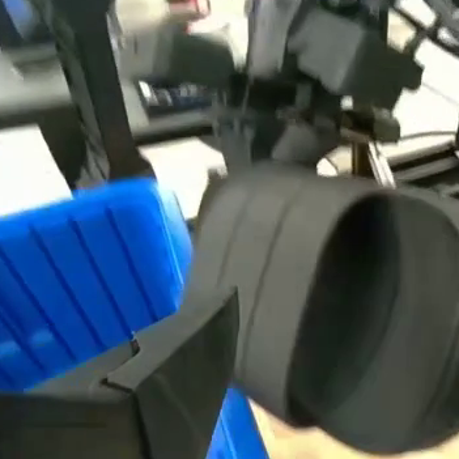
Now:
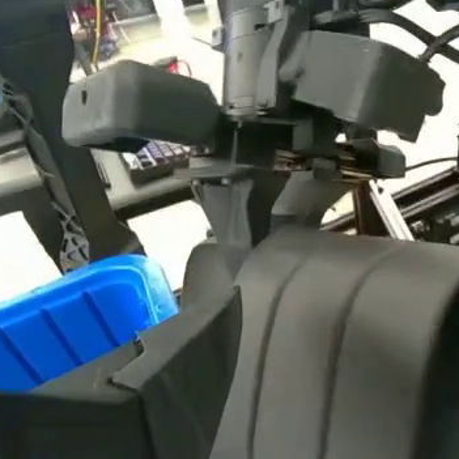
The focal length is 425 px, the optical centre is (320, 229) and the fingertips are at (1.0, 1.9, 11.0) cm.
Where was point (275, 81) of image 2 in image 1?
[283, 51]
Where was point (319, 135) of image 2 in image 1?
[316, 96]
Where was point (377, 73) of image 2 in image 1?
[358, 56]
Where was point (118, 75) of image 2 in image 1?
[160, 35]
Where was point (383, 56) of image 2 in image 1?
[364, 44]
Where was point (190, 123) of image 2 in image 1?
[211, 75]
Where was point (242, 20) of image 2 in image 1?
out of view
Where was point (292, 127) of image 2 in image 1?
[295, 87]
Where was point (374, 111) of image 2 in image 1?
[354, 85]
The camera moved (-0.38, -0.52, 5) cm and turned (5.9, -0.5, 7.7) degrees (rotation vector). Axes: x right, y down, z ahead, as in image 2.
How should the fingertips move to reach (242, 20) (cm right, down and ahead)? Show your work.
Match in image 1: out of view, so can't triangulate
Estimated depth ≈ 18.6 cm
Right of the camera ≈ -3.4 cm
Down from the camera ≈ -9.3 cm
From the fingertips = (right, down, depth) - fingertips = (-3.4, -9.3, 18.6) - (1.0, 1.9, 11.0) = (-4.4, -11.2, 7.6) cm
Between the fingers? no
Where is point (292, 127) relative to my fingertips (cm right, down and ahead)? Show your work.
Match in image 1: (295, 87)
Lens distortion: small
With the camera's turn undone = (295, 87) rotated by (-5.9, 0.5, -7.7) degrees = (284, 138)
Parallax in y = 138 - 127 = 11 px
Pixels from centre = 138 - 229 = -91 px
Depth = (focal length · move down - pixels from centre · move ahead) / parallax = (425 · (-0.52) - (-91) · 5) / 11 = (-221 - (-455)) / 11 = 234 / 11 = 21.3 cm
Right of the camera = (x - centre x) · depth / focal length = (292 - 320) · 21.3 / 425 = -1.4 cm
Down from the camera = (y - centre y) · depth / focal length = (127 - 229) · 21.3 / 425 = -5.1 cm
From the fingertips = (right, down, depth) - fingertips = (-1.4, -5.1, 21.3) - (1.0, 1.9, 11.0) = (-2.4, -7.0, 10.3) cm
Between the fingers? no
